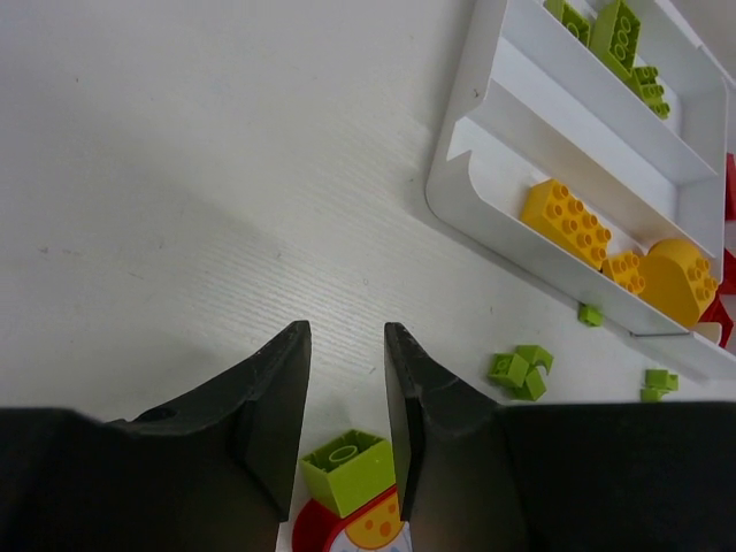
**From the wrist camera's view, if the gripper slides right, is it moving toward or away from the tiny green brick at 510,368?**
toward

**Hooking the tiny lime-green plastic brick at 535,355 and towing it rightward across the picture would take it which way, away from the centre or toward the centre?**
away from the centre

